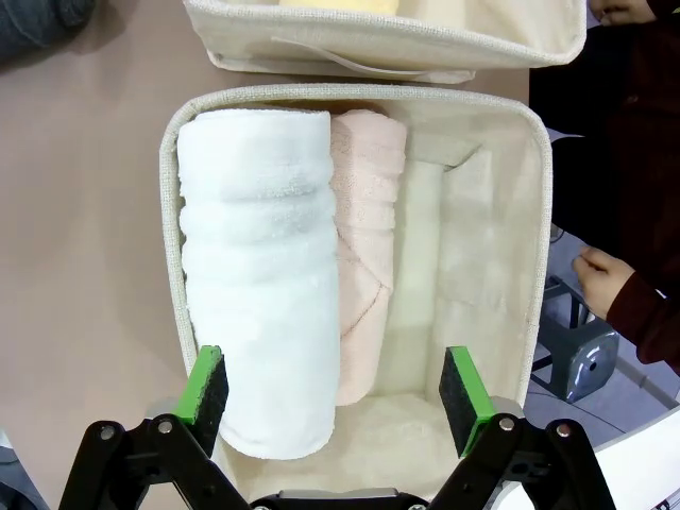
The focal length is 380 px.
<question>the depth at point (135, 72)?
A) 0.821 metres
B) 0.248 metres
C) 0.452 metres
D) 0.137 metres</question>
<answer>B</answer>
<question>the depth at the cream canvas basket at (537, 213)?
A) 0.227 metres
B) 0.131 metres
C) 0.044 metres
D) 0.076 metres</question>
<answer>A</answer>
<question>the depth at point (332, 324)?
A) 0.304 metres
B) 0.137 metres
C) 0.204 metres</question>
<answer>C</answer>
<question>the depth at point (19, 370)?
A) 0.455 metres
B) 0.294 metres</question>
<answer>B</answer>
